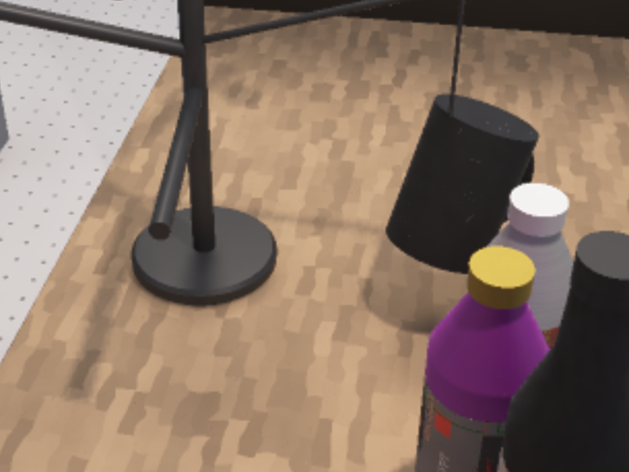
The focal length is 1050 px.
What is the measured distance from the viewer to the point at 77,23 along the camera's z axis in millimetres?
623

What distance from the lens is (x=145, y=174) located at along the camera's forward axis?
33.54 inches

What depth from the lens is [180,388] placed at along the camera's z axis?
0.662 m

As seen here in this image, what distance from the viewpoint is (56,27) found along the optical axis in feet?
2.031

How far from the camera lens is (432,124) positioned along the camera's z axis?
0.639 meters

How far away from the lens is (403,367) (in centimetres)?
67.9
